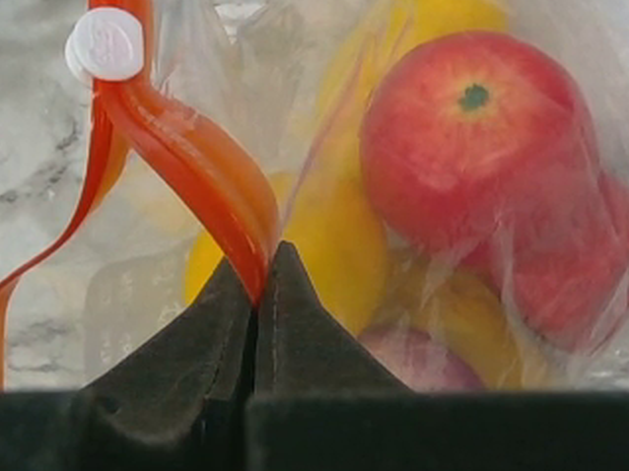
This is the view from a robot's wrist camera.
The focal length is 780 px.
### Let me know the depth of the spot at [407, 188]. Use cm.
25.3 centimeters

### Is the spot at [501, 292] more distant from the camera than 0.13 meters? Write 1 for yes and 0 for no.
1

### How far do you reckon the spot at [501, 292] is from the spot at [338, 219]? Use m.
0.062 meters

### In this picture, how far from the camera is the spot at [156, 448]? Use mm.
44 millimeters

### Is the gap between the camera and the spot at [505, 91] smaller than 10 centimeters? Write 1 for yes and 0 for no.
0

